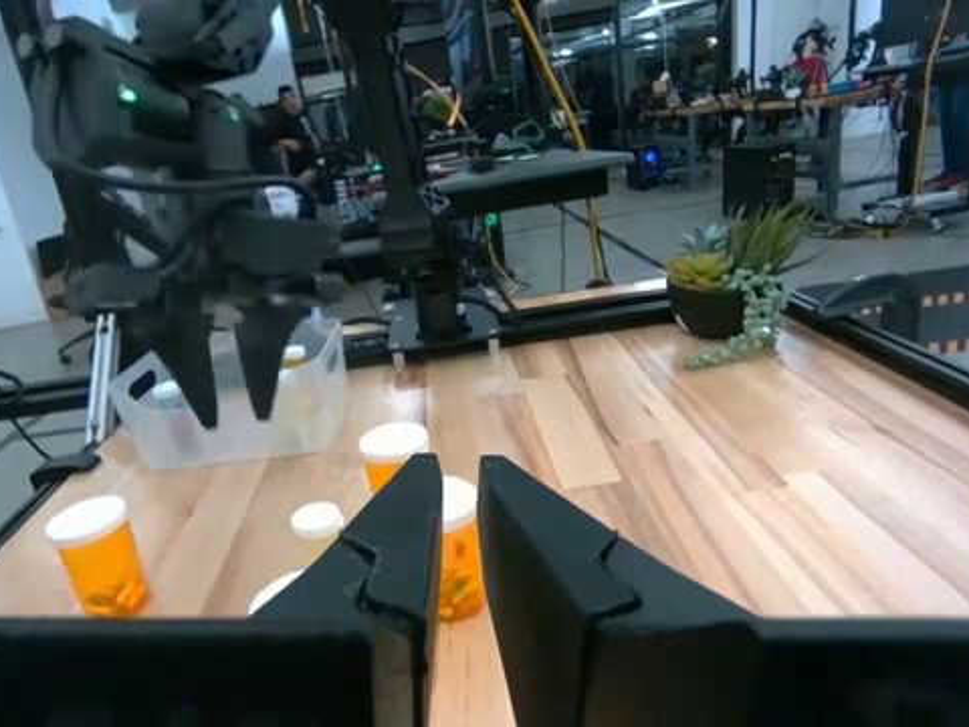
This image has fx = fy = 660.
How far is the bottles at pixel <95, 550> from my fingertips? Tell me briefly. The distance separating the bottles at pixel <95, 550> from the fingertips is 34 centimetres.
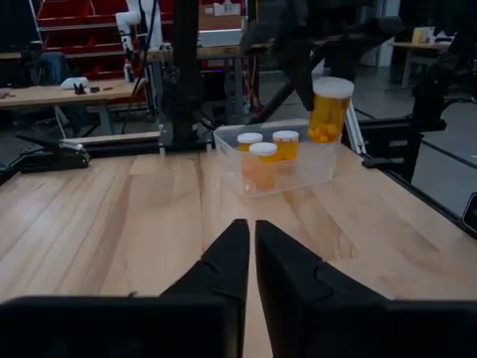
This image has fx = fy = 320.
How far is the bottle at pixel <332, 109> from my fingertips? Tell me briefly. The distance separating the bottle at pixel <332, 109> from the fingertips is 31 centimetres.
